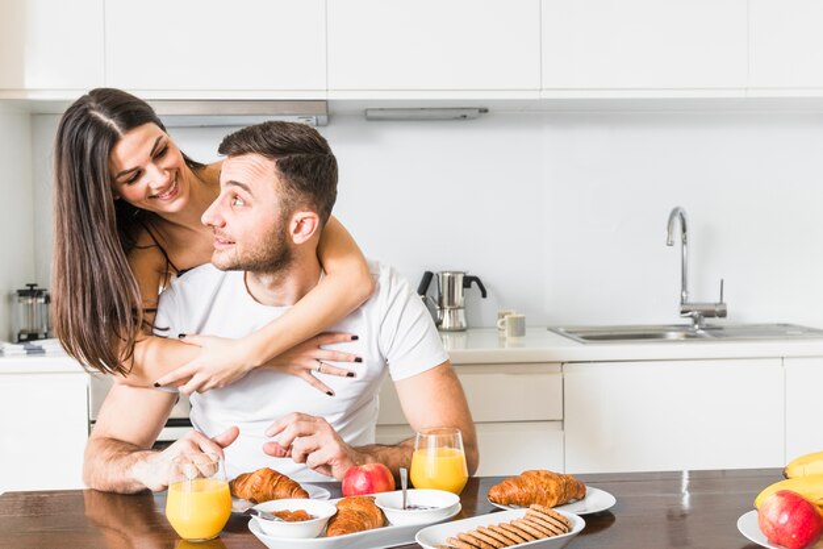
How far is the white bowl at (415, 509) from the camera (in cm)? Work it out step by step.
Edges: (377, 505), (460, 498)
Physical span ≈ 11.7 cm
Span in pixels = √((460 - 377)² + (505 - 498)²) = 83 px
Focal length ≈ 1020 px
Depth = focal length · physical span / span in pixels = 1020 · 11.7 / 83 = 143.8 cm
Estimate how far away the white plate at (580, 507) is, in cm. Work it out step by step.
Edges: (501, 509), (607, 492)
Physical span ≈ 15.6 cm
Span in pixels = √((607 - 501)² + (509 - 492)²) = 107 px
Depth = focal length · physical span / span in pixels = 1020 · 15.6 / 107 = 148.7 cm
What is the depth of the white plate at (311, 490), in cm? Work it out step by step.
Edges: (231, 506), (329, 491)
Physical span ≈ 15.0 cm
Span in pixels = √((329 - 231)² + (506 - 491)²) = 99 px
Depth = focal length · physical span / span in pixels = 1020 · 15.0 / 99 = 154.5 cm
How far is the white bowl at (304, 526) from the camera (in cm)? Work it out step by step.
Edges: (252, 515), (332, 517)
Physical span ≈ 10.5 cm
Span in pixels = √((332 - 252)² + (517 - 515)²) = 80 px
Depth = focal length · physical span / span in pixels = 1020 · 10.5 / 80 = 133.9 cm
